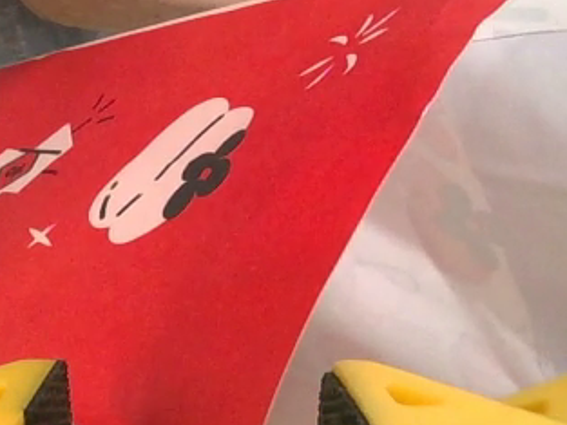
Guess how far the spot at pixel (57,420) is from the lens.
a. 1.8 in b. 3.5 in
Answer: b. 3.5 in
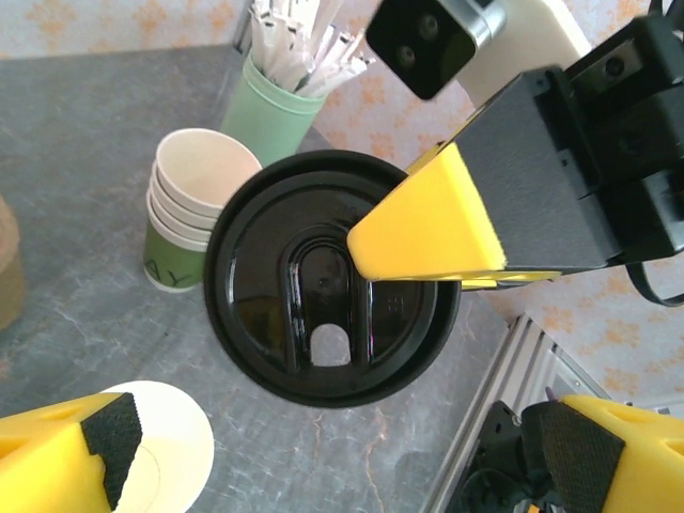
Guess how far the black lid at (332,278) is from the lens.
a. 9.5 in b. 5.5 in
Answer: b. 5.5 in
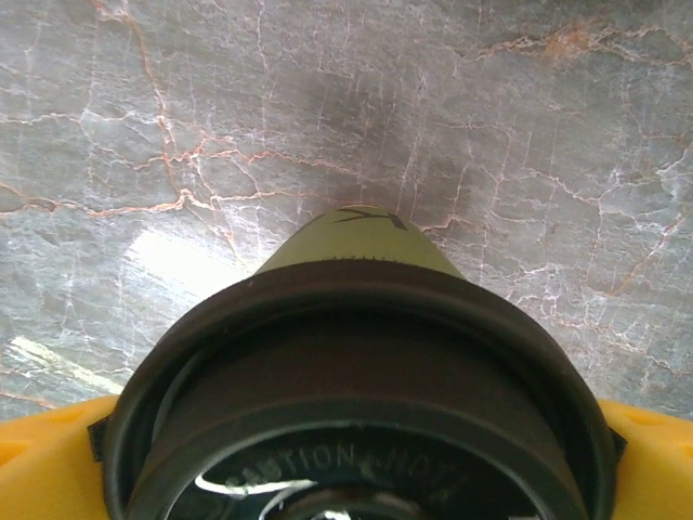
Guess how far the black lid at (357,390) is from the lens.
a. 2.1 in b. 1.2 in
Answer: a. 2.1 in
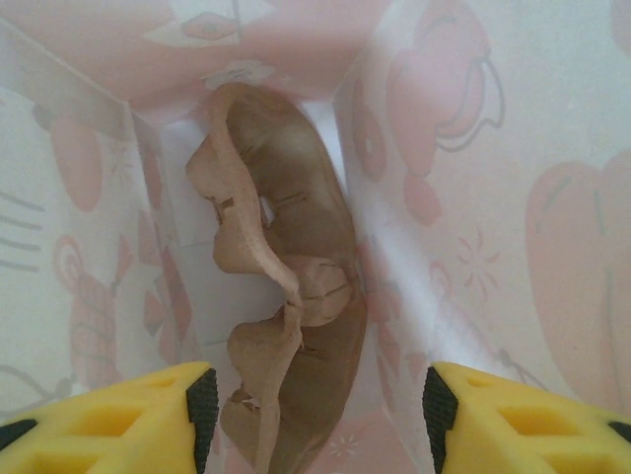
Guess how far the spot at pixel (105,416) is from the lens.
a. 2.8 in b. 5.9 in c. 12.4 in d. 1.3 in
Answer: a. 2.8 in
